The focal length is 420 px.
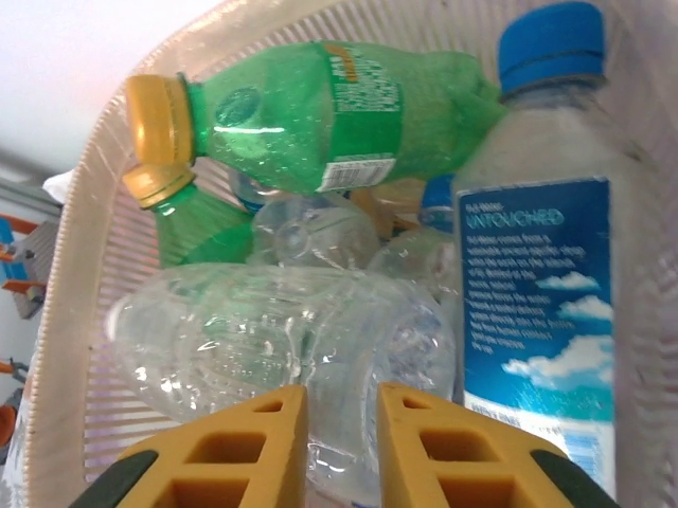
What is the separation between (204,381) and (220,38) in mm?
158

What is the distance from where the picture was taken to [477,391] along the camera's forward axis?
12.1 cm

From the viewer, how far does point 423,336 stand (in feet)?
0.44

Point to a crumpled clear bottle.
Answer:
(264,328)

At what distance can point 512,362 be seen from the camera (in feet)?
0.37

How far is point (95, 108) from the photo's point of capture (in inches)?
23.04

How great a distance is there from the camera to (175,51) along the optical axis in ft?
0.66

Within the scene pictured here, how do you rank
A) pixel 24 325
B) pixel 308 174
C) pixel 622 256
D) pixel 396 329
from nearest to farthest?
pixel 622 256, pixel 396 329, pixel 308 174, pixel 24 325

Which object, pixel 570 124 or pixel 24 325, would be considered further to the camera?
pixel 24 325

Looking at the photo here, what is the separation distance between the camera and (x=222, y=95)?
0.14m

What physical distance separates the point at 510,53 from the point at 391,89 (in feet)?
0.14

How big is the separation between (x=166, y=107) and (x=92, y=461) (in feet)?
0.44

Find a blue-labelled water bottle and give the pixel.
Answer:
(540, 275)

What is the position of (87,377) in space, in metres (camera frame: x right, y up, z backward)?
(-0.103, -0.051, -0.169)

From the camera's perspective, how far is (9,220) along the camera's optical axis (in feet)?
2.46

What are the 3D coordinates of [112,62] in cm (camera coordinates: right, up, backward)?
(-26.8, 22.4, -48.7)

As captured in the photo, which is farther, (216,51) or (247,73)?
(216,51)

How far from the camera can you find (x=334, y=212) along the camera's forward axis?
7.45 inches

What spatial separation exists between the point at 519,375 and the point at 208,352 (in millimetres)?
101
